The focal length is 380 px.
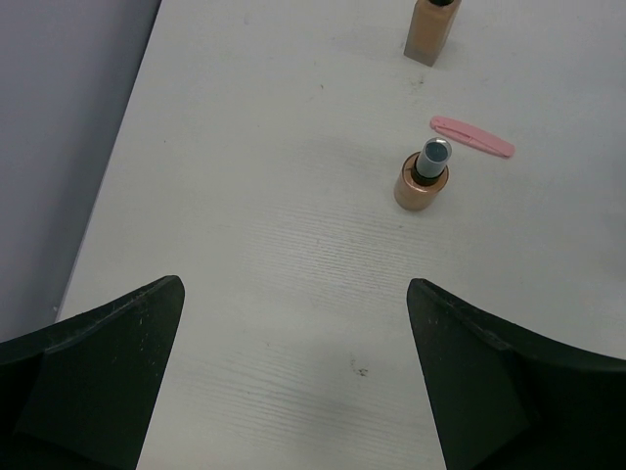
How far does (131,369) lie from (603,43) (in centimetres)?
46.6

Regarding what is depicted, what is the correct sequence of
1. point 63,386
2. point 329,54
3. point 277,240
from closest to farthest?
1. point 63,386
2. point 277,240
3. point 329,54

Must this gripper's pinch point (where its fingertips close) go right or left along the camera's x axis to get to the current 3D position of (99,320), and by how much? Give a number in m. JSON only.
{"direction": "left", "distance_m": 0.048}

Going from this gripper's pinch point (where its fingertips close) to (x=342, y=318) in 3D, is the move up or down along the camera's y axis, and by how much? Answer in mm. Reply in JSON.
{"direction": "down", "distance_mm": 49}

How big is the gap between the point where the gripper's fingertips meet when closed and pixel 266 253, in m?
0.201

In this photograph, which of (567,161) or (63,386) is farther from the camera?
(567,161)

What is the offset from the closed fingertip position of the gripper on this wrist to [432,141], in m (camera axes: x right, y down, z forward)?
(0.089, -0.084, 0.105)

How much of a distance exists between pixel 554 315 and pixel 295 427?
23.5 cm

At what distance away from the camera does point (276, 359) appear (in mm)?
330

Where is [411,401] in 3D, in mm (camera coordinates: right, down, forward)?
(85, 132, 314)

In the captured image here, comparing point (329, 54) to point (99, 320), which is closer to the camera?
point (99, 320)

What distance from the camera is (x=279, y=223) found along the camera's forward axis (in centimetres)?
35.2

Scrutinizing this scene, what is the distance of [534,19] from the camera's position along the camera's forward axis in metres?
0.366

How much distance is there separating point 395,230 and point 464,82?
159mm

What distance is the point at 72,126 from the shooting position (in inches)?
14.48

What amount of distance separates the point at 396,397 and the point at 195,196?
25.5 centimetres

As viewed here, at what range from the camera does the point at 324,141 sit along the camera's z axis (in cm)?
36.2

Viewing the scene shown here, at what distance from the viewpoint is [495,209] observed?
0.336 metres

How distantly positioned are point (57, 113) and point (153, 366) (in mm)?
330

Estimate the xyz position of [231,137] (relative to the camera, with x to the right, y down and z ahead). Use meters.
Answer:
(-0.075, -0.102, 0.372)

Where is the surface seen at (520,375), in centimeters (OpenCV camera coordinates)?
(4.0, 2.5, 7.1)

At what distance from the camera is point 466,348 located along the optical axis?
0.313ft

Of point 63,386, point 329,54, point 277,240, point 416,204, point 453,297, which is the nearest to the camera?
point 63,386

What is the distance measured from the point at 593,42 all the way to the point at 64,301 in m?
0.556

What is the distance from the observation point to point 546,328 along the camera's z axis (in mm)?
315

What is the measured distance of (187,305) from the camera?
1.133 ft

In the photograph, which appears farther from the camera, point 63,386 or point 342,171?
point 342,171
